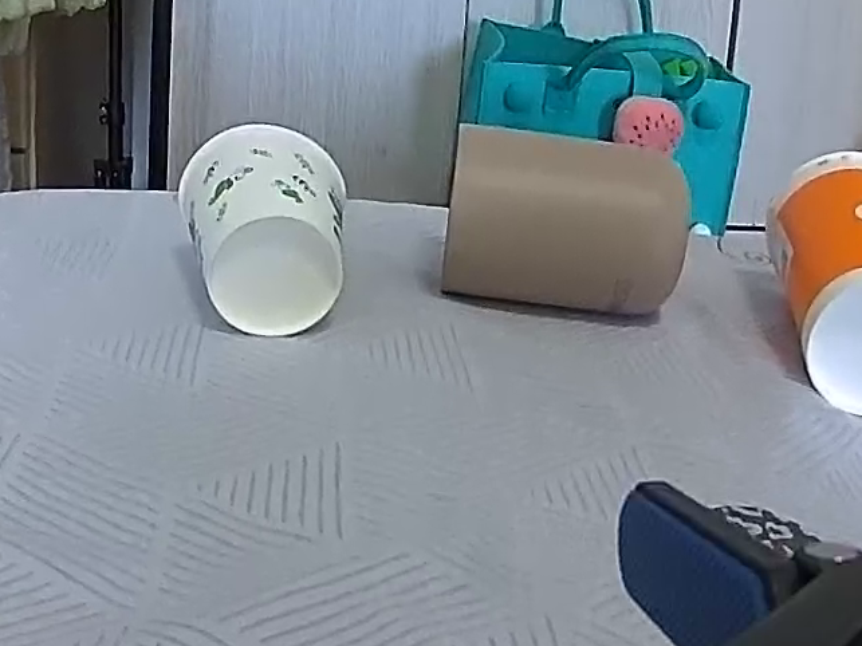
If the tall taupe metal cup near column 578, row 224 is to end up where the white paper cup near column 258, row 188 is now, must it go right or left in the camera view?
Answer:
Left
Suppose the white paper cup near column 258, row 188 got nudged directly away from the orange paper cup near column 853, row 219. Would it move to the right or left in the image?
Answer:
Left
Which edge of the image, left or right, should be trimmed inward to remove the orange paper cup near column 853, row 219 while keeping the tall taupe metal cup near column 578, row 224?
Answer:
Right
